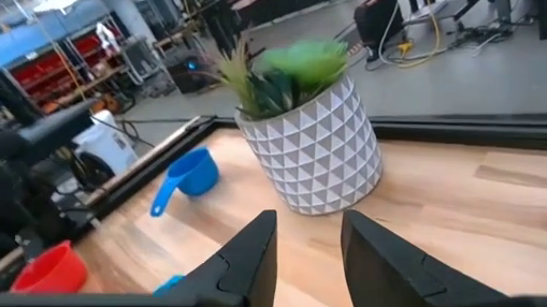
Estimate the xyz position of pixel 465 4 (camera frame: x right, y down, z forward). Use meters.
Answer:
(1.703, -1.316, 3.076)

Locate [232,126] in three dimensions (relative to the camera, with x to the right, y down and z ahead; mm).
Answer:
(-86, -57, 739)

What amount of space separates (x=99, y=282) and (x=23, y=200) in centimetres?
23.1

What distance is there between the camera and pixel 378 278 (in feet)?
0.24

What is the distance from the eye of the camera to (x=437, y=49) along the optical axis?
9.530ft

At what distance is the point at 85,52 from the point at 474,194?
5.49 m

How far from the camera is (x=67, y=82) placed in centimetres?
480.4

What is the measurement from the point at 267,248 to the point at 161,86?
5706 millimetres

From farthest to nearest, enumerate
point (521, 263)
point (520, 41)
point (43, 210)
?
point (520, 41) → point (43, 210) → point (521, 263)

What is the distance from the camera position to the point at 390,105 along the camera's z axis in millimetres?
2451

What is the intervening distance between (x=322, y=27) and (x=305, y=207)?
4832 mm

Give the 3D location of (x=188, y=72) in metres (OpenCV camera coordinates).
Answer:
(-1.264, -1.205, 5.248)

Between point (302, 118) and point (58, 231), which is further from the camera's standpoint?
point (58, 231)

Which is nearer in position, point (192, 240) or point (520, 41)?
point (192, 240)

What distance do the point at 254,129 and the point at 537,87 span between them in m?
2.18

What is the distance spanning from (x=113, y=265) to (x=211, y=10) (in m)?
5.00

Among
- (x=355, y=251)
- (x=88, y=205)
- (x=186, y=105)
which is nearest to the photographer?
(x=355, y=251)

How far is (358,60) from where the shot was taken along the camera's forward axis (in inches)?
138.69

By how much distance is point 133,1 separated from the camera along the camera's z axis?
16.146ft

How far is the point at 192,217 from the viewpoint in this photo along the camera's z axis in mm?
502

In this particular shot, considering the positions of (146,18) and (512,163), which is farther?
(146,18)

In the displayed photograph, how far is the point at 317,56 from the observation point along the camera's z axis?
0.33 meters

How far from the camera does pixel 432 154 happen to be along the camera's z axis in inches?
15.13
